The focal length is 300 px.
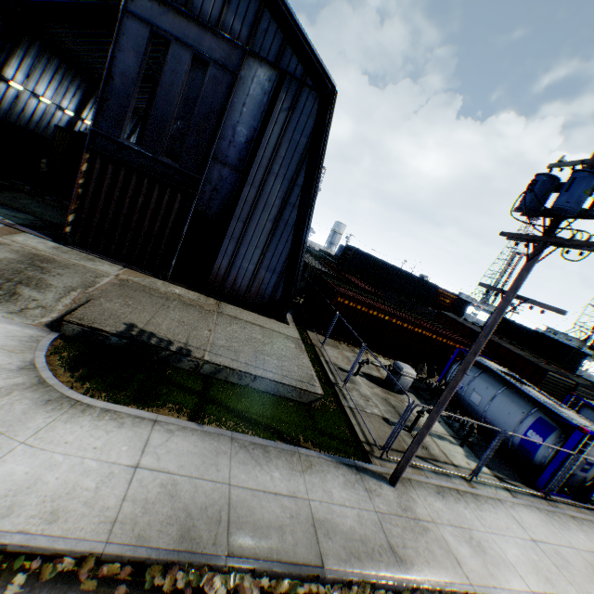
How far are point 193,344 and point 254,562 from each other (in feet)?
20.5

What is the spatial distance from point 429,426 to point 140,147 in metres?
14.8

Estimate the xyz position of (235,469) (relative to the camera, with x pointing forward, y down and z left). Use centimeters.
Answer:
(665, 385, 138)

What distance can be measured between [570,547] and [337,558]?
885 cm

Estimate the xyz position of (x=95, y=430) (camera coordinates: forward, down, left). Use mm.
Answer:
(6086, 2729, 4137)

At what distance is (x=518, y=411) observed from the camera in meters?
13.4

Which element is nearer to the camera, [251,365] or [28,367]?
[28,367]

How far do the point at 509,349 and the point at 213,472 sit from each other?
88.1ft

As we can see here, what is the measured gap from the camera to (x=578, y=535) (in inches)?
394

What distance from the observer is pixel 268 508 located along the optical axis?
6113 millimetres

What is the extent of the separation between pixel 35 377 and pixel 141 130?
34.8 ft

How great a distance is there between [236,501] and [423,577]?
4.20 meters

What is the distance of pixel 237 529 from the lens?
17.9 feet

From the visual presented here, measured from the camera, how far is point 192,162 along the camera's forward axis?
13.0m

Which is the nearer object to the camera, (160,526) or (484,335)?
(160,526)

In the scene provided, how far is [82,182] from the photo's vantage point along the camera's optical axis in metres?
12.6

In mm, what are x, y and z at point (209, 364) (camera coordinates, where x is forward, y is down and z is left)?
(9406, 2131, 2778)

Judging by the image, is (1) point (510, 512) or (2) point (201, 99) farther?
(2) point (201, 99)

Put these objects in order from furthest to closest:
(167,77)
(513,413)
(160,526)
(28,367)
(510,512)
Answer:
(513,413)
(167,77)
(510,512)
(28,367)
(160,526)

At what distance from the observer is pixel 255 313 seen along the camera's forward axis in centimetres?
1540

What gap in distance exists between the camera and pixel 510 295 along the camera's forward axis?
279 inches

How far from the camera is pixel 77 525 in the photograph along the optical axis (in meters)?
4.50

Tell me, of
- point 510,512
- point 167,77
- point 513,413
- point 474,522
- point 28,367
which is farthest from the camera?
point 513,413
